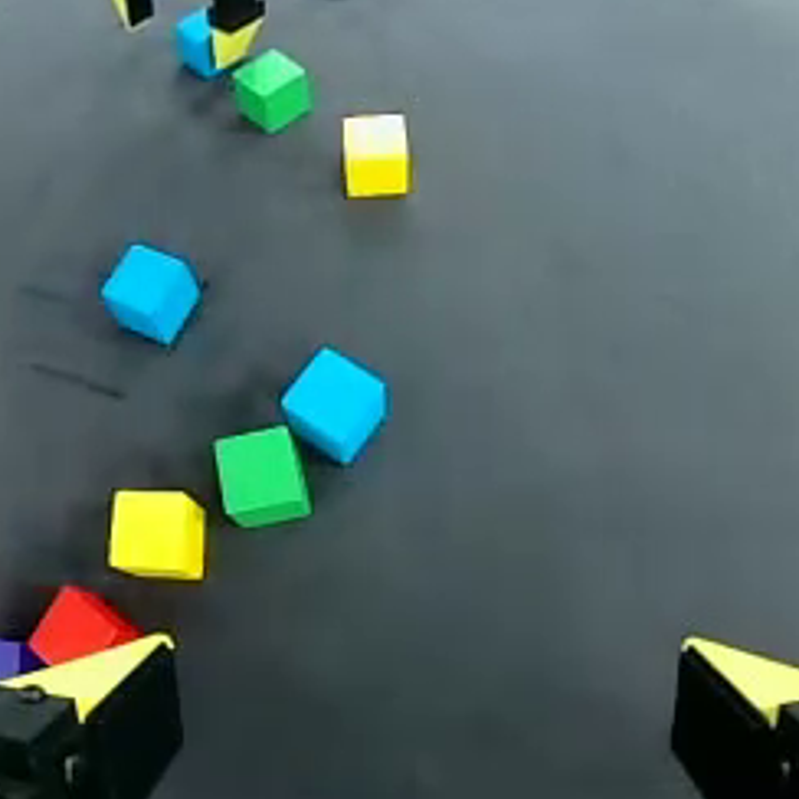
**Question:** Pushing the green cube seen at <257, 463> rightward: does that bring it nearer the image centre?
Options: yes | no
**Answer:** yes

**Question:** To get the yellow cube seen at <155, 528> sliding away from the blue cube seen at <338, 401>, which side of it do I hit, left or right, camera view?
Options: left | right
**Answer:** right

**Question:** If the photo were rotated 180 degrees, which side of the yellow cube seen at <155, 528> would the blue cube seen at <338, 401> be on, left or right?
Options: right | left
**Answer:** left

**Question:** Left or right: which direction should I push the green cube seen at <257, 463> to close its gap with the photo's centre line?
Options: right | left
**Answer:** right

